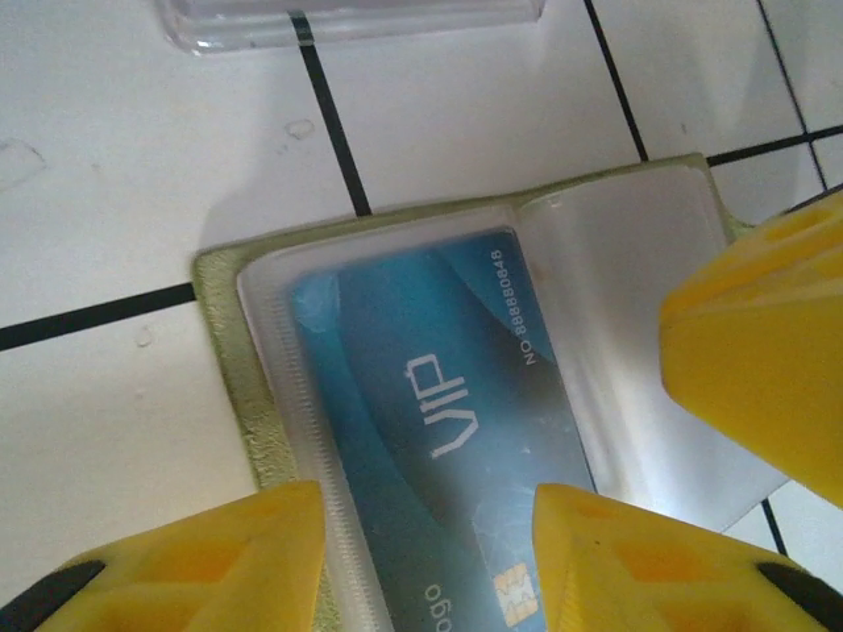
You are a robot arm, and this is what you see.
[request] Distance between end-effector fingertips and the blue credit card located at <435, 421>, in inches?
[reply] 0.7 in.
